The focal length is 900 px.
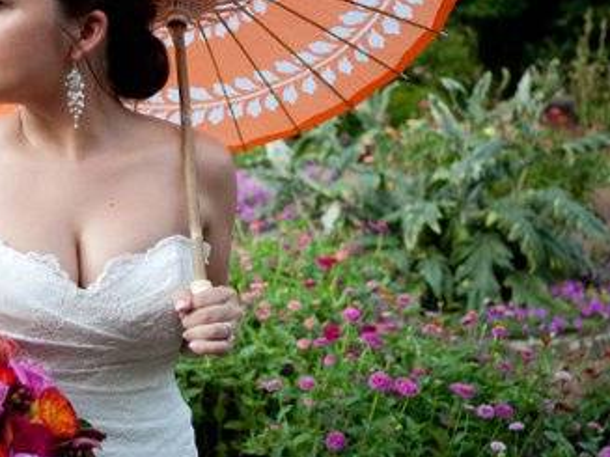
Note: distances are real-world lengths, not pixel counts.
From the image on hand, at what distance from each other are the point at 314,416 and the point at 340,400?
97 millimetres

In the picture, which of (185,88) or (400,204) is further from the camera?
(400,204)

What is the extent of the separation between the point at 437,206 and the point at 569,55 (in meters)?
10.7

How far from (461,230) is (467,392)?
3.19 metres

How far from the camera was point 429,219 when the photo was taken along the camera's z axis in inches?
213

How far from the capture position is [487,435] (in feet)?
8.88

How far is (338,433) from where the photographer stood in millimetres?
2341

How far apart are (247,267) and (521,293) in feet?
6.97

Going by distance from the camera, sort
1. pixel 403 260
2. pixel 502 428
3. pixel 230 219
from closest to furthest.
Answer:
pixel 230 219 → pixel 502 428 → pixel 403 260

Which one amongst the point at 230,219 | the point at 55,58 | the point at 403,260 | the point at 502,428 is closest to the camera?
the point at 55,58

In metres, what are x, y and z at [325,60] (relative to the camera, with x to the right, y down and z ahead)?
(0.05, -0.39, 2.07)

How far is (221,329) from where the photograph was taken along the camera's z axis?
5.07ft

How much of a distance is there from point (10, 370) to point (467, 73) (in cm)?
1349

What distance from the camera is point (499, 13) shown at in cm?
1580

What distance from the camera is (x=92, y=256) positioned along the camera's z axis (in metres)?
1.64

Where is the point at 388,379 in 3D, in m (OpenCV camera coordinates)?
(0.23, 0.42, 2.51)

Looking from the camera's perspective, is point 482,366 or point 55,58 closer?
point 55,58

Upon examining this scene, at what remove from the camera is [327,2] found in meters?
1.98

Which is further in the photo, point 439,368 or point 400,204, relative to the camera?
point 400,204

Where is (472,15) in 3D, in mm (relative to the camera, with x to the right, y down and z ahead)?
(2899, -3687, 15822)

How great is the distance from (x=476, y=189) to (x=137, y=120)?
13.7ft

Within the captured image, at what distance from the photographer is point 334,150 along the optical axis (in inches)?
266

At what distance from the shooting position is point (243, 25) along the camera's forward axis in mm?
2042
